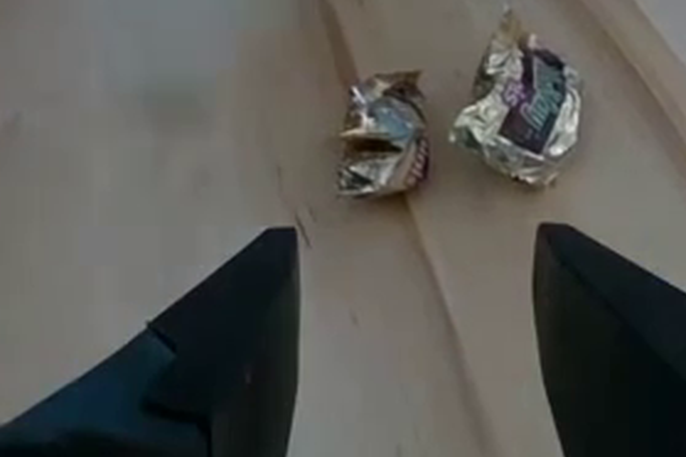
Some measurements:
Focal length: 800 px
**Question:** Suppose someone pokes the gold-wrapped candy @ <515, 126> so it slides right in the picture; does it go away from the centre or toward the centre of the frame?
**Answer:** Away from the centre.

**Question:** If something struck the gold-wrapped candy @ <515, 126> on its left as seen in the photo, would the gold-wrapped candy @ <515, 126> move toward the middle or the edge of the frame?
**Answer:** The edge.

